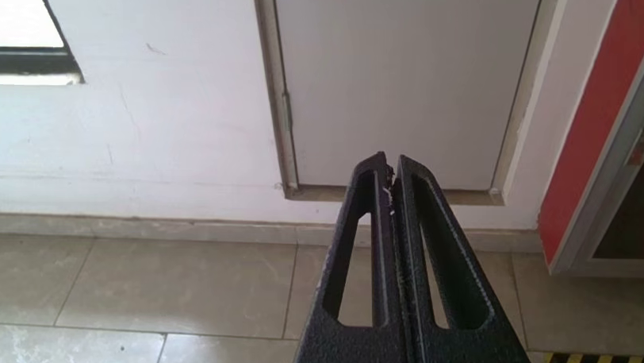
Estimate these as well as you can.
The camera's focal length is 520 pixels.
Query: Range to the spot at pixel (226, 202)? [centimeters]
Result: 139.2cm
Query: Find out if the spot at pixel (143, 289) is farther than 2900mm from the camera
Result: No
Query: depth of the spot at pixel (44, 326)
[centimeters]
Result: 134.1cm
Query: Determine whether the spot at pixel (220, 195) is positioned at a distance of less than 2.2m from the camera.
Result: Yes
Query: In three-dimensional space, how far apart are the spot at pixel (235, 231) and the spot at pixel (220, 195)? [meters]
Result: 0.134m
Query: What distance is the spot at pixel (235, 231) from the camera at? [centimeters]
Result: 145.7cm
